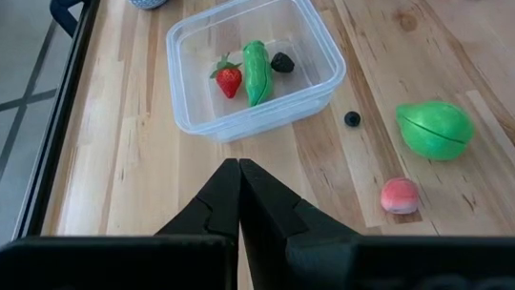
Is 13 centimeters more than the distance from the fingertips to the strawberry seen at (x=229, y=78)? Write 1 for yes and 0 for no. 0
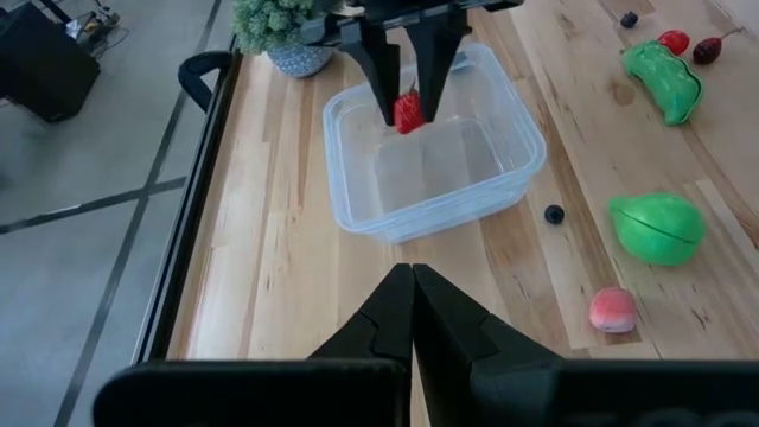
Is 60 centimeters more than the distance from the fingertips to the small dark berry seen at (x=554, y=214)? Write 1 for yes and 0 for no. 1
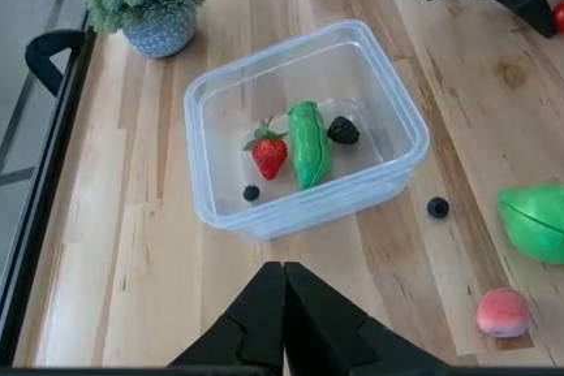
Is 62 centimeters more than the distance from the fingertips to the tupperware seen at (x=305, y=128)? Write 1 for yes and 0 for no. 1
